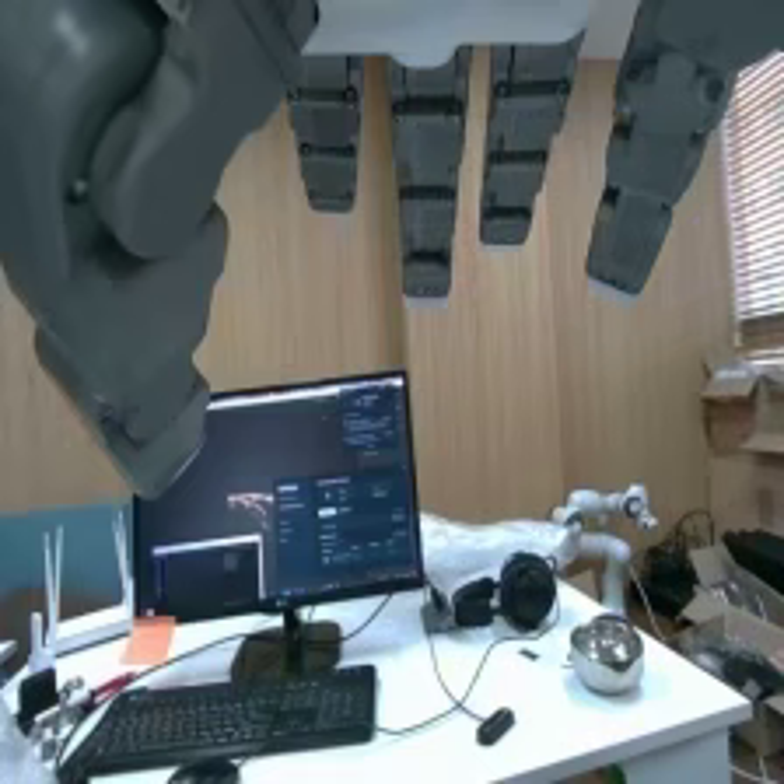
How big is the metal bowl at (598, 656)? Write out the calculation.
Actual size ≈ 10.5 cm
Endpoints: (572, 656), (642, 656)
Size in the image = 642 - 572 = 70 px
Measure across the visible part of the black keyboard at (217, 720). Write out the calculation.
Actual size ≈ 44.1 cm
Endpoints: (87, 737), (372, 700)
Size in the image = √((372 - 87)² + (737 - 700)²) = 287 px
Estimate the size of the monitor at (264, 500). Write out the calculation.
Actual size ≈ 54.3 cm
Endpoints: (136, 517), (414, 482)
Size in the image = √((414 - 136)² + (517 - 482)²) = 280 px
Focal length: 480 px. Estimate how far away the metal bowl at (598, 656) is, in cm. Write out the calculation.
Distance from the camera = focal length × actual size / size in the image = 480 × 10.5 / 70 = 72.0 cm
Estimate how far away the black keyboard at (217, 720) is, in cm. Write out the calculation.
Distance from the camera = focal length × actual size / size in the image = 480 × 44.1 / 287 = 73.8 cm
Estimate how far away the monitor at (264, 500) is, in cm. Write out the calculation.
Distance from the camera = focal length × actual size / size in the image = 480 × 54.3 / 280 = 93.1 cm
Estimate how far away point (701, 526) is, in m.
3.17
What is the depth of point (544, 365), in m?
2.73
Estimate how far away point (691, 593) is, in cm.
268.5
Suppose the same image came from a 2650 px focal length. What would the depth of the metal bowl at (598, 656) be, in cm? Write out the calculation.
Distance from the camera = focal length × actual size / size in the image = 2650 × 10.5 / 70 = 397.5 cm
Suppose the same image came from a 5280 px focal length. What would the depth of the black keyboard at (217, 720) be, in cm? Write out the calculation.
Distance from the camera = focal length × actual size / size in the image = 5280 × 44.1 / 287 = 811.3 cm
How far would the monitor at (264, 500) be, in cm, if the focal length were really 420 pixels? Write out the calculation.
Distance from the camera = focal length × actual size / size in the image = 420 × 54.3 / 280 = 81.5 cm
